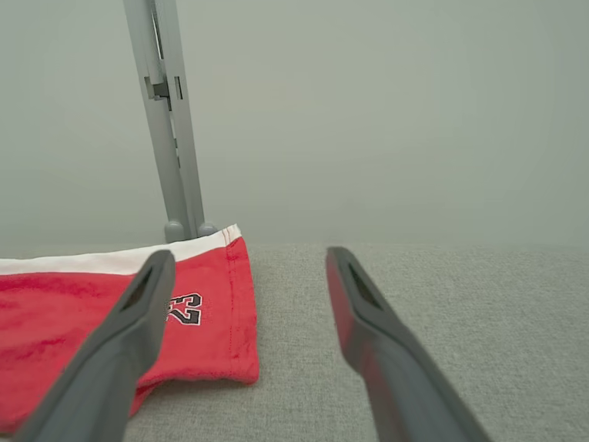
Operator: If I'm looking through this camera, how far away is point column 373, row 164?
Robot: 64.0cm
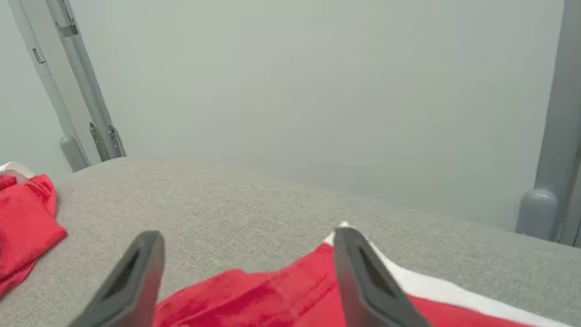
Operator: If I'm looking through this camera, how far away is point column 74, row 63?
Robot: 105.4cm
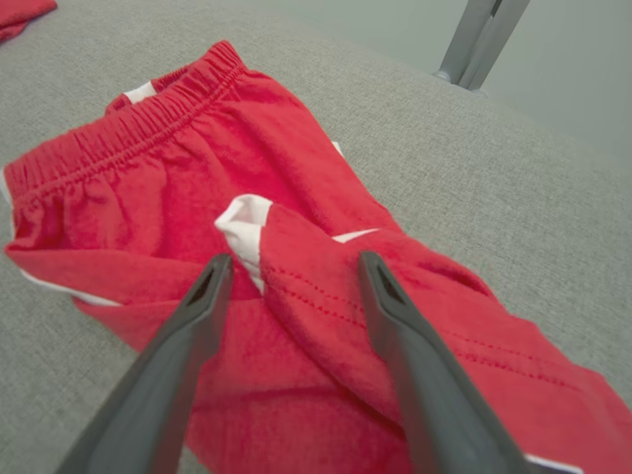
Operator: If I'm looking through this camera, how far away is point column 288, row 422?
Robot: 9.5cm
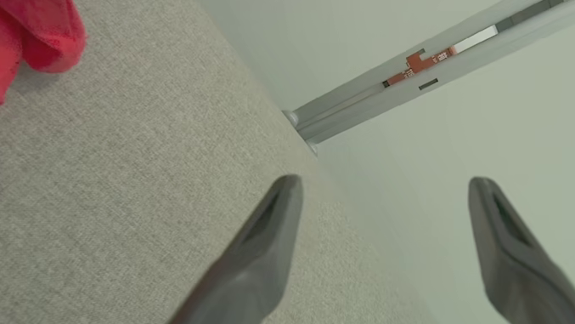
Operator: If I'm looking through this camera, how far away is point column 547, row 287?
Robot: 6.4cm
